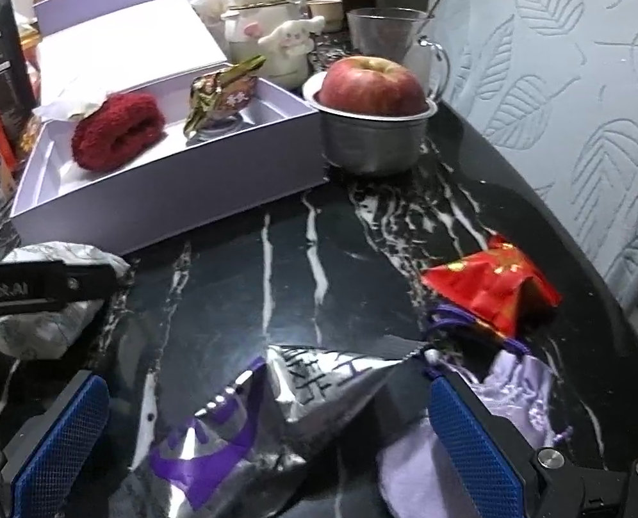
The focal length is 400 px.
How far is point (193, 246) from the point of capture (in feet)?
0.81

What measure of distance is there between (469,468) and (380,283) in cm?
13.7

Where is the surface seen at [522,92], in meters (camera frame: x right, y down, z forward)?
(0.260, -0.204, 0.416)

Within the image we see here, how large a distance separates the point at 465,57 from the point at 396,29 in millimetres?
267

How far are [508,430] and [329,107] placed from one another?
0.769 feet

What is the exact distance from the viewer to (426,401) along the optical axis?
16.1 cm

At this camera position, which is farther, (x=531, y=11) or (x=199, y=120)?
(x=531, y=11)

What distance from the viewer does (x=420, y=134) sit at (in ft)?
0.89

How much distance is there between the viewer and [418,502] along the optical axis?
11.1cm

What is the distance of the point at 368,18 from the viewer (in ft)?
1.01

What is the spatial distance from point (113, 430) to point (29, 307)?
2.77 inches

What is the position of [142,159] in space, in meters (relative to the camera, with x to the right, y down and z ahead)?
(-0.168, -0.097, 0.345)

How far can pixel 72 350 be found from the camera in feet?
0.61

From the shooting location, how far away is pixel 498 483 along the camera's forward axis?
0.233ft

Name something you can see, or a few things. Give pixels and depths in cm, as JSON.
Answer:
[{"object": "silver-purple wrapper", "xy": [252, 436], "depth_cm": 11.5}]

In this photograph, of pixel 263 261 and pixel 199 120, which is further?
pixel 199 120

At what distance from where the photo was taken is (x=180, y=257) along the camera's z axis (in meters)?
0.24

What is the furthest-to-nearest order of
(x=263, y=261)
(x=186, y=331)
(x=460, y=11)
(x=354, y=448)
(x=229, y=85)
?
(x=460, y=11)
(x=229, y=85)
(x=263, y=261)
(x=186, y=331)
(x=354, y=448)
